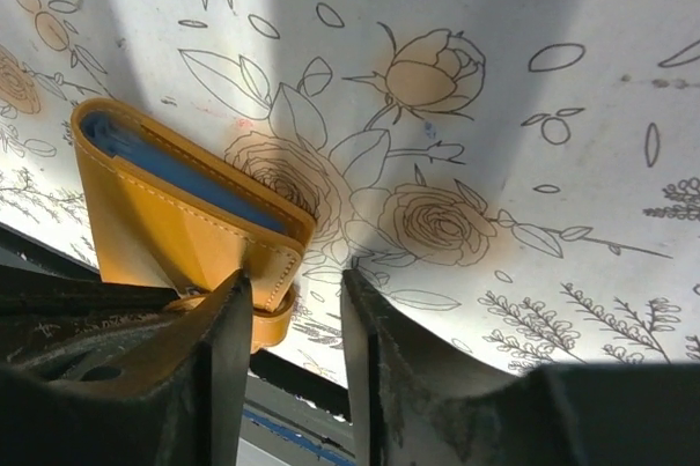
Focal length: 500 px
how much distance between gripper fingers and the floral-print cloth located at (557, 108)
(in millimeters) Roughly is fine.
87 millimeters
